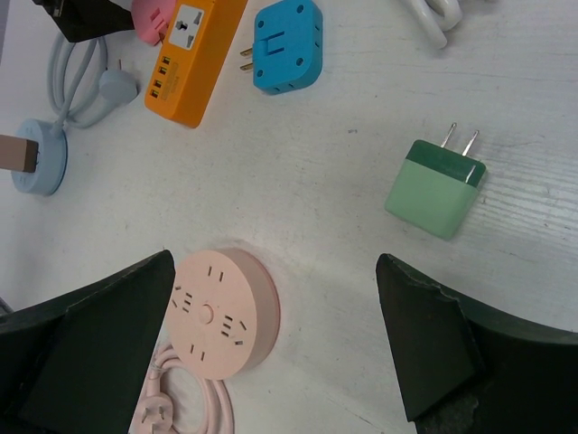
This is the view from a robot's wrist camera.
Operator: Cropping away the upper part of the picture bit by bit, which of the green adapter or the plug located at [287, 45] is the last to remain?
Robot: the green adapter
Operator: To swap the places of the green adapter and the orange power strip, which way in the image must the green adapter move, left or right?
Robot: left
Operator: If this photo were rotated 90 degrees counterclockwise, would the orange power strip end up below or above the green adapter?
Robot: below
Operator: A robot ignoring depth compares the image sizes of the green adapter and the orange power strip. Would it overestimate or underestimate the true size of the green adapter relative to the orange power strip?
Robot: overestimate
